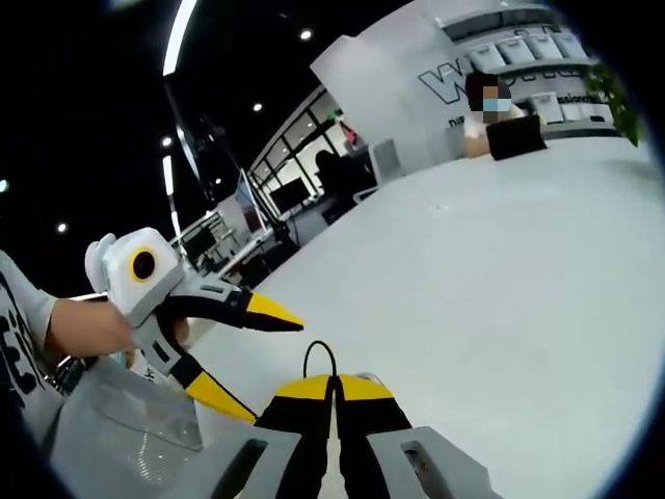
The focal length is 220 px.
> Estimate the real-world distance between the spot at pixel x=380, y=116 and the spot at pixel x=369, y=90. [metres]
Approx. 0.353 metres.
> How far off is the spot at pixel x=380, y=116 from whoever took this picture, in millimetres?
Approx. 1985 millimetres.
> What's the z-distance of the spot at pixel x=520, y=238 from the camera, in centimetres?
Approx. 20.7 centimetres.
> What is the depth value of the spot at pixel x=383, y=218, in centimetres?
Approx. 57.8 centimetres.
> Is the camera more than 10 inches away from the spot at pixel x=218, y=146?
Yep.
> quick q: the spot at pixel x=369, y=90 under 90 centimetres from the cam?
Nope.
